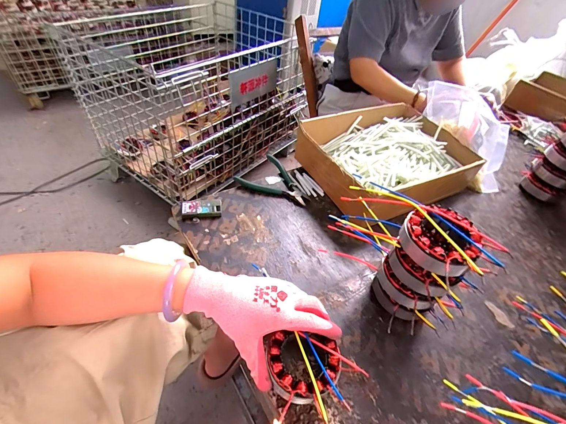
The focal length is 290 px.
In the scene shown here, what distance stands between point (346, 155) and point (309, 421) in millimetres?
474

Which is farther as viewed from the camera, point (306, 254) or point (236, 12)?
point (236, 12)

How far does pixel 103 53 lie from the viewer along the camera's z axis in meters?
1.02

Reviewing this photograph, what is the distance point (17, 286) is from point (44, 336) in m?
0.07

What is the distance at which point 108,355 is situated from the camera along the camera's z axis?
1.073ft

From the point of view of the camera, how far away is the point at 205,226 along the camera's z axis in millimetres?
492

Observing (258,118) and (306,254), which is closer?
(306,254)

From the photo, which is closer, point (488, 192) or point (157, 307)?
point (157, 307)

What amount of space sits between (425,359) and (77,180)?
1.53 metres

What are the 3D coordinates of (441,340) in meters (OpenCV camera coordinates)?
(0.221, 0.180, 0.405)

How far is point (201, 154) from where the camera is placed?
1.04m

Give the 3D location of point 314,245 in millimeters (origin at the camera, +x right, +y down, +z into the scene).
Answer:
(54, 56, 494)

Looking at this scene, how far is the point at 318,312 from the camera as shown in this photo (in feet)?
1.14

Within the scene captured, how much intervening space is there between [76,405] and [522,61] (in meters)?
1.63

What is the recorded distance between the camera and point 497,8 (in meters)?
1.49

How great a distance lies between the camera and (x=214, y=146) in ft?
3.48

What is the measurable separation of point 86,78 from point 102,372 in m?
1.20

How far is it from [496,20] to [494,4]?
0.08 metres

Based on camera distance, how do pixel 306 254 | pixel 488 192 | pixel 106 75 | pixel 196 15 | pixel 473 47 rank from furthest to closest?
pixel 473 47, pixel 196 15, pixel 106 75, pixel 488 192, pixel 306 254

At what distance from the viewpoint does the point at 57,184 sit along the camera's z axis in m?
1.33

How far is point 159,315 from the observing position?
14.60 inches

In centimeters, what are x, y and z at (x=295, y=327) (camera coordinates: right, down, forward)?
(1.3, 13.0, 32.6)

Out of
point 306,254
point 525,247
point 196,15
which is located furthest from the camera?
point 196,15
